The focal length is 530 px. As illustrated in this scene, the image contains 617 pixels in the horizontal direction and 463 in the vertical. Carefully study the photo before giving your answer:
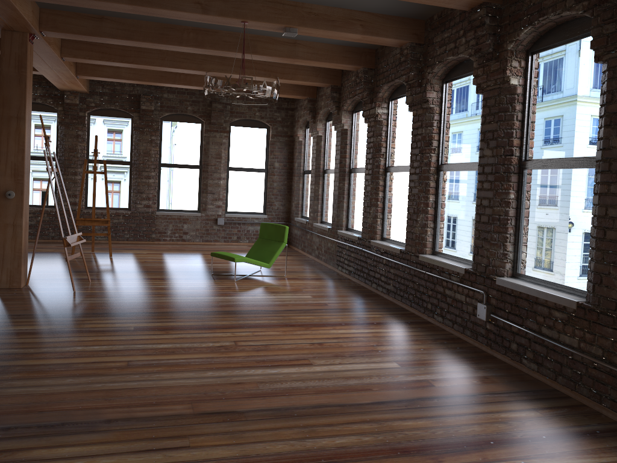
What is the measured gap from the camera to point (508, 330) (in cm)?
460

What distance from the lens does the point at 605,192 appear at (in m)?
3.63

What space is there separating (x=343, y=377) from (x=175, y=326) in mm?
1937

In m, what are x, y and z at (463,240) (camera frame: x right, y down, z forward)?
(1.63, 0.36, 5.62)

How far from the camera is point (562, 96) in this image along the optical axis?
14.2ft

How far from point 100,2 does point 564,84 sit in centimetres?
433

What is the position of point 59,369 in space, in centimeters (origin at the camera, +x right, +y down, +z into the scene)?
(-181, 119, 389)

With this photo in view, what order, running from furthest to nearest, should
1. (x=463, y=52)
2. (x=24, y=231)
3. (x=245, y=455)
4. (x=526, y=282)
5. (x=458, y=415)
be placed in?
1. (x=24, y=231)
2. (x=463, y=52)
3. (x=526, y=282)
4. (x=458, y=415)
5. (x=245, y=455)

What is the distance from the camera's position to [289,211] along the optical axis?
12.3m

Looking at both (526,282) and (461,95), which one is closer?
(526,282)

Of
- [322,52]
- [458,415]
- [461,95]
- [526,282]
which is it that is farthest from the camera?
[322,52]

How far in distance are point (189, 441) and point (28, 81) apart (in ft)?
17.3

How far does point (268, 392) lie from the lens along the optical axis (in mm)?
3648

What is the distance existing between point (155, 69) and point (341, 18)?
372cm

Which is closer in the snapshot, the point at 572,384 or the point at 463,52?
the point at 572,384

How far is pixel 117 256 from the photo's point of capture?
9443 millimetres

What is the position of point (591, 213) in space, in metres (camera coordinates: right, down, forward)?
(2.10, 0.05, 3.97)

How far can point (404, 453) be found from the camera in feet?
9.53

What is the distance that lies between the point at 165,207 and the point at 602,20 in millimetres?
9698

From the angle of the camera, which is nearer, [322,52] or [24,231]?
[24,231]

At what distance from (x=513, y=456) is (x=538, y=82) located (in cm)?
308

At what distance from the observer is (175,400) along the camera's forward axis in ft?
11.3

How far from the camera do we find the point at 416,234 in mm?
6278
